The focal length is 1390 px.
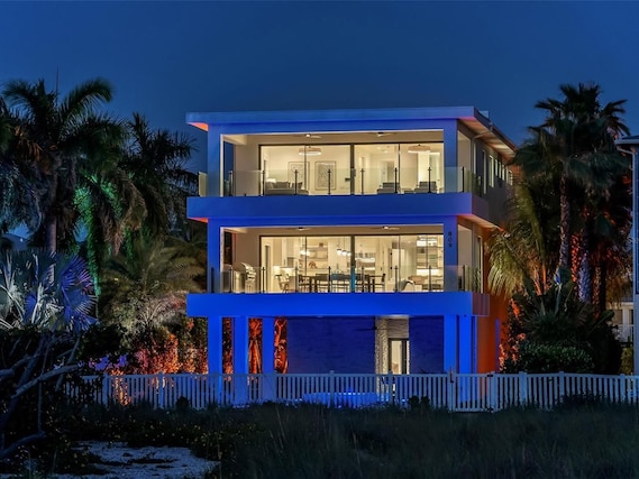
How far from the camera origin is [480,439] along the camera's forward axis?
20552mm

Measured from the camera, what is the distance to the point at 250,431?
23.0 metres

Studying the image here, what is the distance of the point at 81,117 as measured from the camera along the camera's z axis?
42565mm

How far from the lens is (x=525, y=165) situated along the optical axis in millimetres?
43869

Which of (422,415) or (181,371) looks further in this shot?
(181,371)

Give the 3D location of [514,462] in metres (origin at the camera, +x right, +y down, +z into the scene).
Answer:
(2.40, 2.75, 17.15)

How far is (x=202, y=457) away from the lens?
71.4 feet

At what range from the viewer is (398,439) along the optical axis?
69.4 feet

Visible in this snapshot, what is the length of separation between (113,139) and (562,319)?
14.5 metres

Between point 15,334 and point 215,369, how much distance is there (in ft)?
70.5

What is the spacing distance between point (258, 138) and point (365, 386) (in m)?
12.4

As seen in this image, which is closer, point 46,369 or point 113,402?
point 46,369

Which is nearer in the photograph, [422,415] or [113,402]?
[422,415]

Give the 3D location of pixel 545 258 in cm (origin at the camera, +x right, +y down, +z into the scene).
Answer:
(741, 63, 4575)

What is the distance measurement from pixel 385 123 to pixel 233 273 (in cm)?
641

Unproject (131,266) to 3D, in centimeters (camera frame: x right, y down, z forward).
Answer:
(-664, 95, 4926)

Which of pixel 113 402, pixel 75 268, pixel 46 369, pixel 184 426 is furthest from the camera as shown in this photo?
pixel 75 268

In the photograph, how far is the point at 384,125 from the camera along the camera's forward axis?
1635 inches

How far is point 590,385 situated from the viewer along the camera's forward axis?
32.6 m

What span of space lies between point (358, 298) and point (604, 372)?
7371 millimetres

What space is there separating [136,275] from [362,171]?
11.3 m

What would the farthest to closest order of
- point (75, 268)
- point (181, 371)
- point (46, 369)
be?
point (181, 371), point (75, 268), point (46, 369)

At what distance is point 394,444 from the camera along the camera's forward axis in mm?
20494
